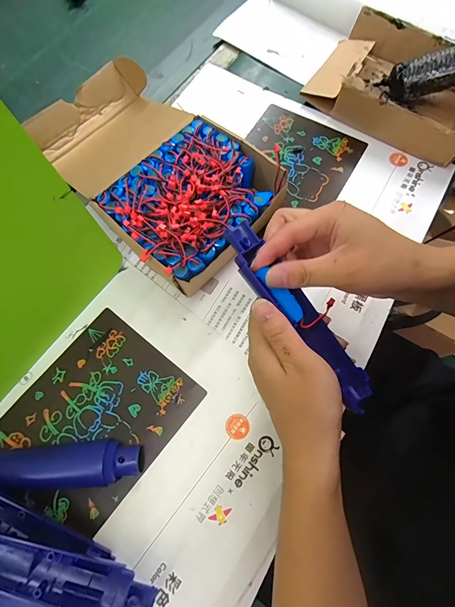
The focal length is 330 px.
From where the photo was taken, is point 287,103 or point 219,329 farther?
point 287,103

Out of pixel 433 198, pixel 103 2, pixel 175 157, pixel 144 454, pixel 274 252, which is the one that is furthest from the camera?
pixel 103 2

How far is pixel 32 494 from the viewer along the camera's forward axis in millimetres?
304

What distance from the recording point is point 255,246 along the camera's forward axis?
10.16 inches

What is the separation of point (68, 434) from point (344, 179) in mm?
424

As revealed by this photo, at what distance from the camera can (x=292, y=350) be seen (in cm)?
22.9

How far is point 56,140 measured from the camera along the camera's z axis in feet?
1.372

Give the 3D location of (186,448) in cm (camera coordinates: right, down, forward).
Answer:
(-3.9, 13.8, 31.2)

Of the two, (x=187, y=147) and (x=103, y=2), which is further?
(x=103, y=2)

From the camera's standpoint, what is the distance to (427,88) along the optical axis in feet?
1.368

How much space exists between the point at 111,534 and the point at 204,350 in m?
0.181

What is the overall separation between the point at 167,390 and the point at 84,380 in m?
0.086

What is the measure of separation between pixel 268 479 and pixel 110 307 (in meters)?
0.236

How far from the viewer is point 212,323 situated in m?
0.355

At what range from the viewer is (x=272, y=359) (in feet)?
0.774

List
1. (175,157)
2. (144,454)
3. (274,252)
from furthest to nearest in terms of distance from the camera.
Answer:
(175,157) → (144,454) → (274,252)

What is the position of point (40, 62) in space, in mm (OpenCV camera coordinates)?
(-276, -355, 485)

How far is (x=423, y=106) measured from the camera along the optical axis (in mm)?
441

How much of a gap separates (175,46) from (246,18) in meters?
0.117

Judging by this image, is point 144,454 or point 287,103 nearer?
point 144,454

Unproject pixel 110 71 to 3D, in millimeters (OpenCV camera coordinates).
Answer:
(-153, -302, 428)

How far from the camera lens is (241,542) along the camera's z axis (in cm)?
28.6

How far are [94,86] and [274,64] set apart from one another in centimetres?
25.4
